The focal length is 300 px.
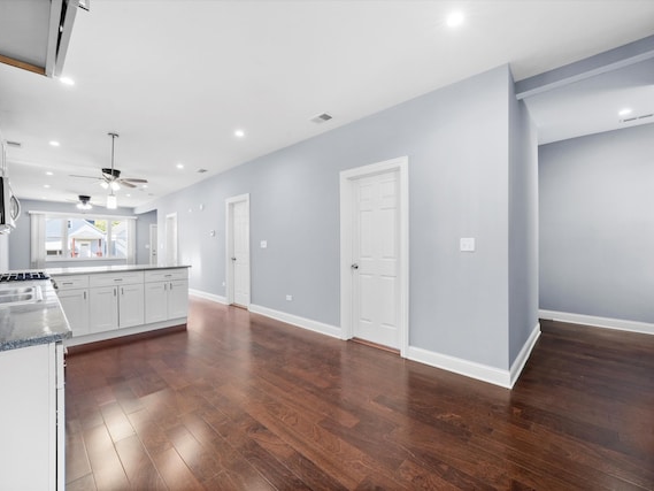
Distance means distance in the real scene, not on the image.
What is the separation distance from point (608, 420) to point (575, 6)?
9.03ft

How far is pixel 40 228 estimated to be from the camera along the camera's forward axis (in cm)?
932

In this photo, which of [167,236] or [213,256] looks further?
[167,236]

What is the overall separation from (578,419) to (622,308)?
120 inches

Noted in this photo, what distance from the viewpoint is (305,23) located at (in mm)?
2056

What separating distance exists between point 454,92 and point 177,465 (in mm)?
3533

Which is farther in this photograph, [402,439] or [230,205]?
[230,205]

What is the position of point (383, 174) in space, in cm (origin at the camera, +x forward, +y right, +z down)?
(346, 65, -83)

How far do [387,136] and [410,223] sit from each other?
1035mm

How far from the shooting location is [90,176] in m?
6.26

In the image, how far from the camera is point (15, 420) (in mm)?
975

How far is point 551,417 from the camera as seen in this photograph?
207 centimetres

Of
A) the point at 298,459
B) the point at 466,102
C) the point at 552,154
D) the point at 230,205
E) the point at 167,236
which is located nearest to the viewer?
the point at 298,459

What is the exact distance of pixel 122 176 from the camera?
21.3 ft

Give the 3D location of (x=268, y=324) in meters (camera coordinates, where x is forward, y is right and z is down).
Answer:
(4.43, -0.88, 1.19)

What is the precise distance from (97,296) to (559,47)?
17.4 ft

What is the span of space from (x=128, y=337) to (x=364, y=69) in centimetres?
425

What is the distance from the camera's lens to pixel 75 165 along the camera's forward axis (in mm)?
5456

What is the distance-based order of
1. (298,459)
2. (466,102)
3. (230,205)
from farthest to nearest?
(230,205), (466,102), (298,459)

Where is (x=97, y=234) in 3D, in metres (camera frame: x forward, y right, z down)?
(10.59, -8.31, -0.42)

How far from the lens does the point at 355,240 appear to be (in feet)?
12.4

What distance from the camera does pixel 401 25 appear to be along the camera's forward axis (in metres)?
2.09

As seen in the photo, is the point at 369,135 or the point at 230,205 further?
the point at 230,205
